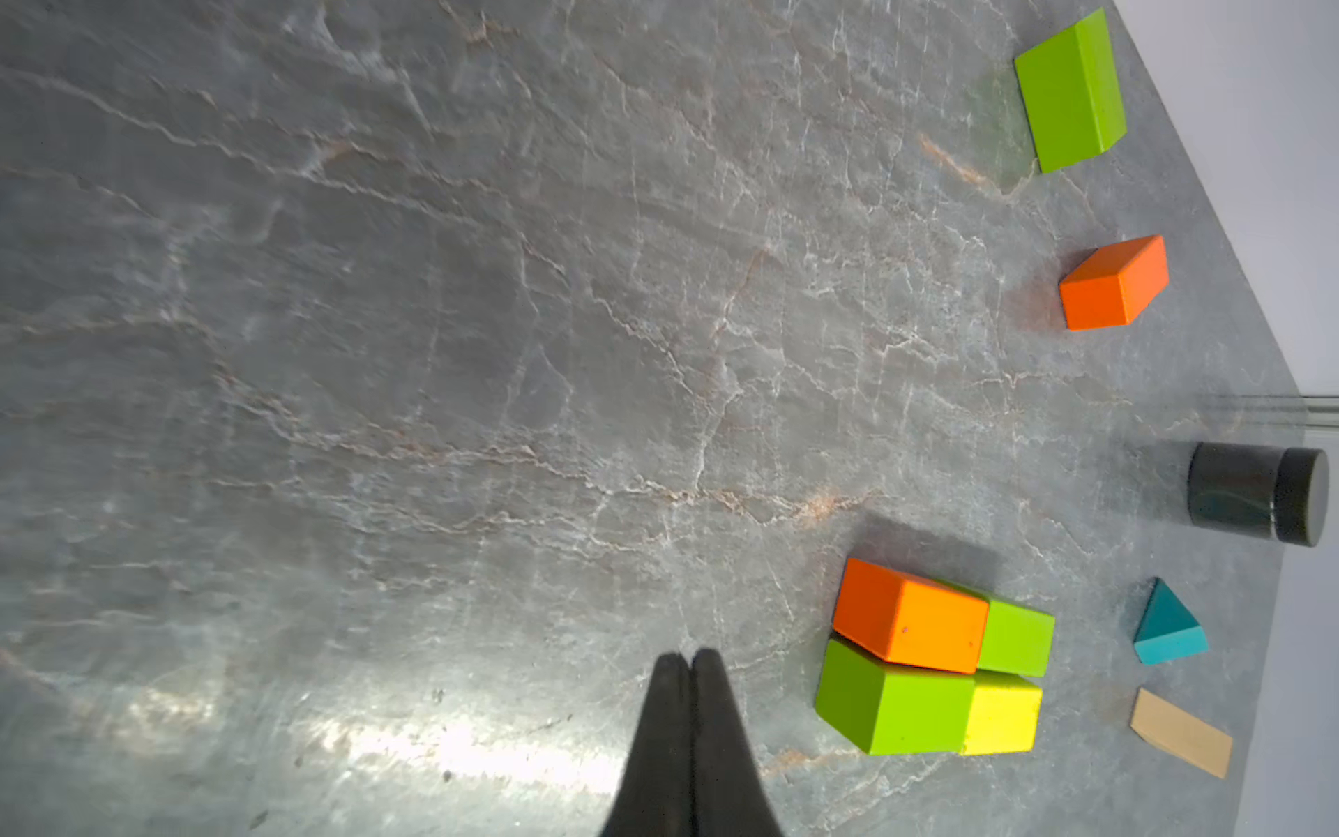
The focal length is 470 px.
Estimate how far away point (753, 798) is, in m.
0.063
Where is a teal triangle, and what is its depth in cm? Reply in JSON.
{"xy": [1169, 617], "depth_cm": 34.0}
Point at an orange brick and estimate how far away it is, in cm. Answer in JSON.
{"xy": [918, 623], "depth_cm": 18.5}
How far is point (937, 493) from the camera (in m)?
0.234
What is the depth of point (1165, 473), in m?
0.363
